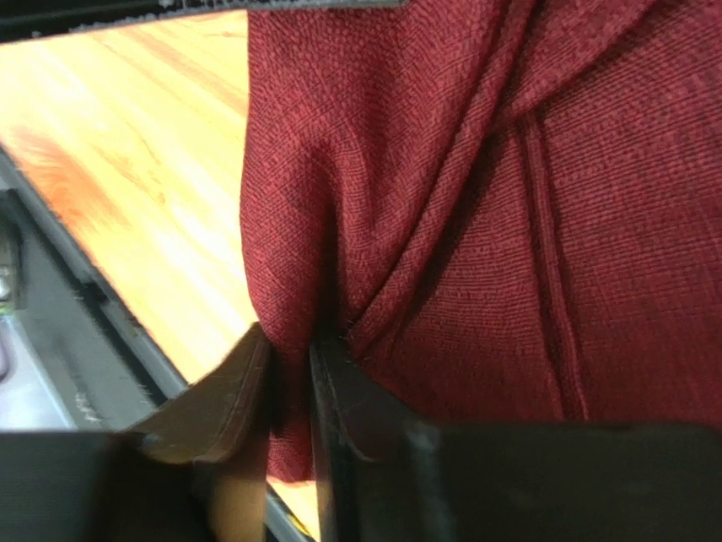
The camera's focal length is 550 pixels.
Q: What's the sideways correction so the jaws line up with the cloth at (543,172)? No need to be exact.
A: Best guess: 2 in right.
